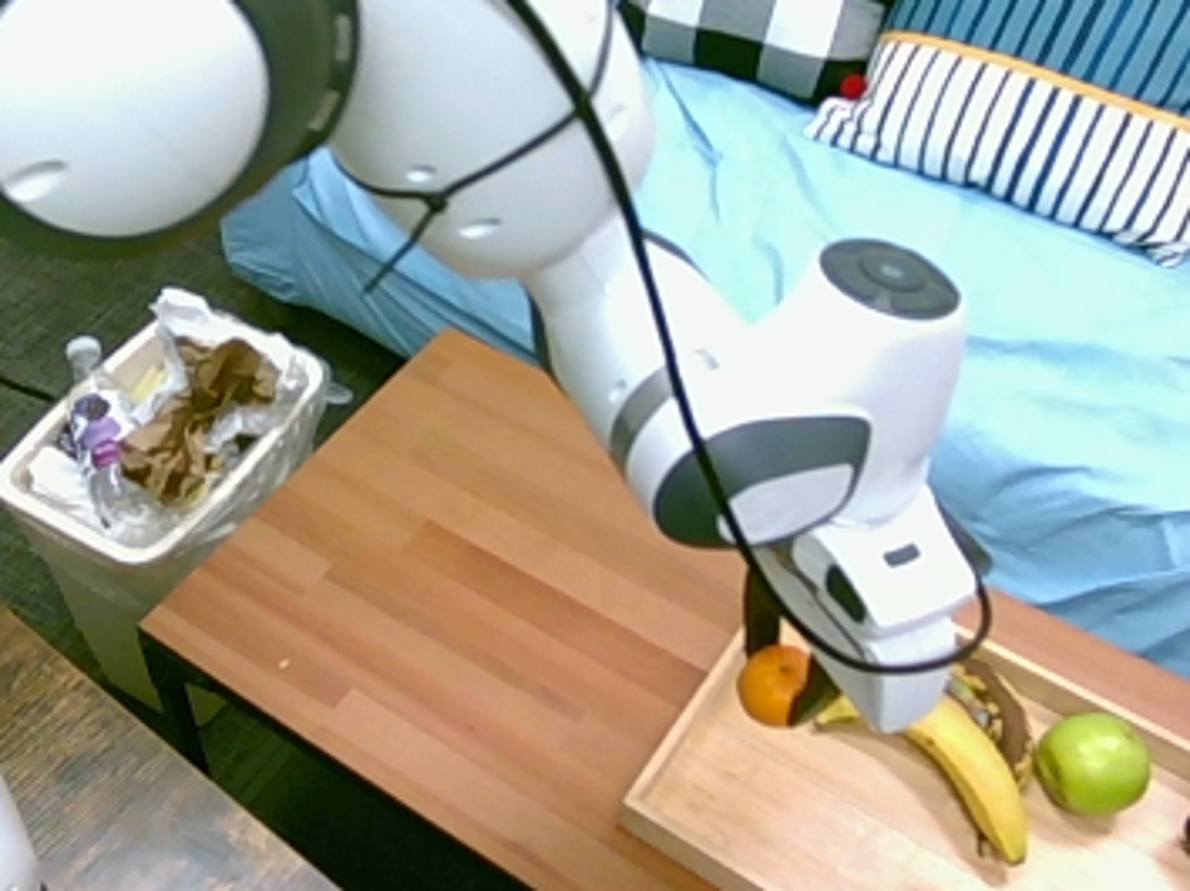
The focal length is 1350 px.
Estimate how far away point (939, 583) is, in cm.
70.7
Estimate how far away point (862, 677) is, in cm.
75.7
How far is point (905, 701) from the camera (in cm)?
73.9
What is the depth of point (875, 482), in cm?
69.7
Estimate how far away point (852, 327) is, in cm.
63.1
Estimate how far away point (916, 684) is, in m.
0.732
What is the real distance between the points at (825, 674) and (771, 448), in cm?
24.5
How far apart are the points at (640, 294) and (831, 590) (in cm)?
19.4
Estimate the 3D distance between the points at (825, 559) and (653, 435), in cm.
14.3
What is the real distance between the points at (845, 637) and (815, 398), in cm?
18.9
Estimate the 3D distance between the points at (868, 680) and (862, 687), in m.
0.011
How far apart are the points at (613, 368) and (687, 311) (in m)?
0.047
